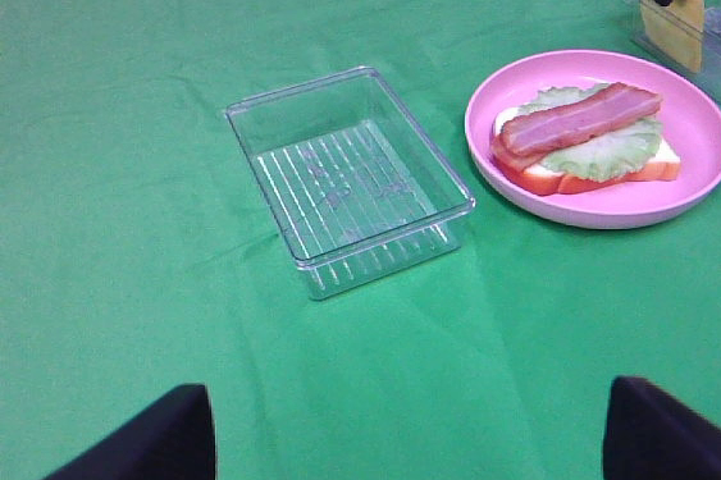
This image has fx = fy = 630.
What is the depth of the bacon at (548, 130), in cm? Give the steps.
Actual size ≈ 13.9 cm
Edge pixels: (495, 153), (645, 90)
Size in the image = √((645 - 495)² + (153 - 90)²) = 163 px
Depth = focal length × actual size / size in the image = 630 × 13.9 / 163 = 53.7 cm
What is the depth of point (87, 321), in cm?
43.6
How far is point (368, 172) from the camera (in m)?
0.53
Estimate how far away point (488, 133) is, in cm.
54.1
